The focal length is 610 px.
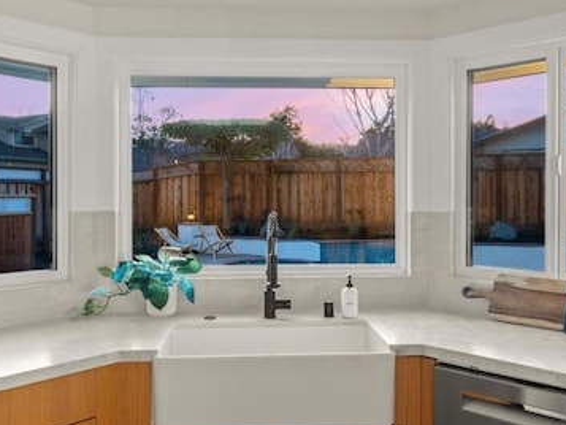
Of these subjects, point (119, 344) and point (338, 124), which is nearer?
point (119, 344)

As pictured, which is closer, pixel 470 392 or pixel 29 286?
pixel 470 392

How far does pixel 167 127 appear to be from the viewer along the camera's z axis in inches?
112

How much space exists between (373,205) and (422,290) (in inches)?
18.1

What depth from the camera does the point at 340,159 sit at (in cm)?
291

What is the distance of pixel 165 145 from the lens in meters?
2.83

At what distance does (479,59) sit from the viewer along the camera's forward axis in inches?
108

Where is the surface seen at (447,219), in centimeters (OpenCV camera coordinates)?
(76, 3, 283)

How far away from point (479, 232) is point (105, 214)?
5.56ft

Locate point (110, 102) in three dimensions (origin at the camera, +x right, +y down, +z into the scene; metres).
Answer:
(-0.78, -0.50, 2.72)

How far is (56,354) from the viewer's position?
2.02 metres

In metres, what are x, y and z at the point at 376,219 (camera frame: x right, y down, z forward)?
(0.44, 0.03, 2.92)

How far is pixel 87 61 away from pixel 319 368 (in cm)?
167

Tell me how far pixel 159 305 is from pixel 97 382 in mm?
570

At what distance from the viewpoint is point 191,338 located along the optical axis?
2.52m

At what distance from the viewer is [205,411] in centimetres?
206

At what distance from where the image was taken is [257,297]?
278cm

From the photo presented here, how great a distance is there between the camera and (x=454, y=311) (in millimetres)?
2757

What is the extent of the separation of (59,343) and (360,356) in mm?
1067

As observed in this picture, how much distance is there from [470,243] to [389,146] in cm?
59

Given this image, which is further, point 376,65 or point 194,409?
point 376,65
